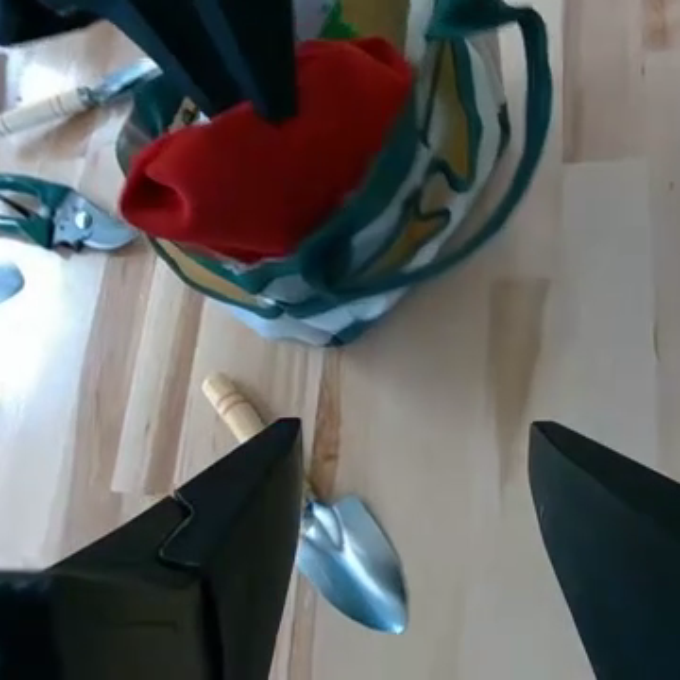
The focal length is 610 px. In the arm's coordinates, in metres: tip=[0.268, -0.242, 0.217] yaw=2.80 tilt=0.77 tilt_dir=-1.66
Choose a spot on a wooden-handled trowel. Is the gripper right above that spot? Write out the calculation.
Wooden-handled trowel: at (342, 550)
Spot straight below the gripper: (480, 541)
Error right in the picture ≈ -0.070 m
Error up in the picture ≈ -0.003 m
Picture right, in the arm's axes = (cos(yaw), sin(yaw)) = (cos(2.80), sin(2.80)) = (-0.942, 0.335)
Picture up, in the arm's axes = (-sin(yaw), cos(yaw)) = (-0.335, -0.942)
Move = error right · picture right + error up · picture up = -0.070 · (-0.942, 0.335) + (-0.003) · (-0.335, -0.942) = (0.067, -0.021) m
Goal = tip + move = (0.268, -0.242) + (0.067, -0.021) = (0.335, -0.263) m
Distance to move = √(0.067² + (-0.021)²) = 0.070 m
Lined up (within 0.02 m)? 0.070 ≥ 0.02, so no
